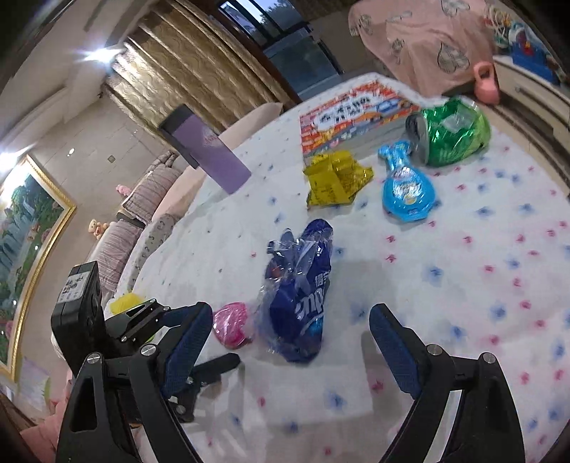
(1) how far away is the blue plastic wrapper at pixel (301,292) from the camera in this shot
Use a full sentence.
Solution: Measured from the camera, the blue plastic wrapper at pixel (301,292) is 4.9 inches away.
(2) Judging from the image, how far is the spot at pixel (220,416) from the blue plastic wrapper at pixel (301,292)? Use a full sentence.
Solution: Taking depth into account, the spot at pixel (220,416) and the blue plastic wrapper at pixel (301,292) are 5.7 inches apart.
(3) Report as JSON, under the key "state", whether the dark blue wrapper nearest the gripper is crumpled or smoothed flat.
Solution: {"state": "crumpled"}
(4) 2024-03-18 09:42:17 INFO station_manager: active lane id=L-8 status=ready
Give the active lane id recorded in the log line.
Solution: The active lane id is L-8.
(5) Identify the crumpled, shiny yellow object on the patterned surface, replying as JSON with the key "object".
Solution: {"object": "crumpled yellow wrapper or packet"}
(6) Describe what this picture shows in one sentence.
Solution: A black gripper reaches over a white surface with a pink and purple floral pattern, where a crumpled dark blue wrapper, a yellow one and several other small items lie, with cushions and a gold-framed picture or mirror in the room beyond.
